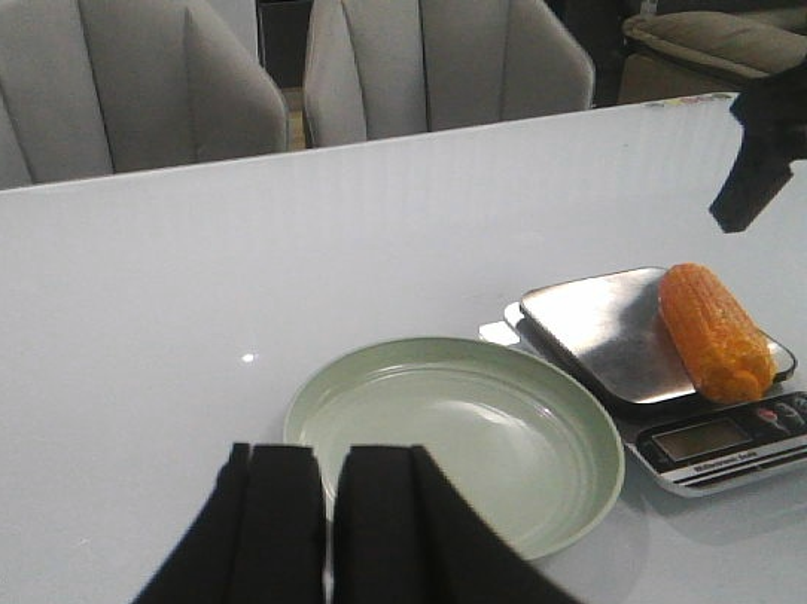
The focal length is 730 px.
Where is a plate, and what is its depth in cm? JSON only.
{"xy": [524, 442], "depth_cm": 45.7}
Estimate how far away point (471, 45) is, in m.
1.25
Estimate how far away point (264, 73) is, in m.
1.11
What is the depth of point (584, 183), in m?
0.82
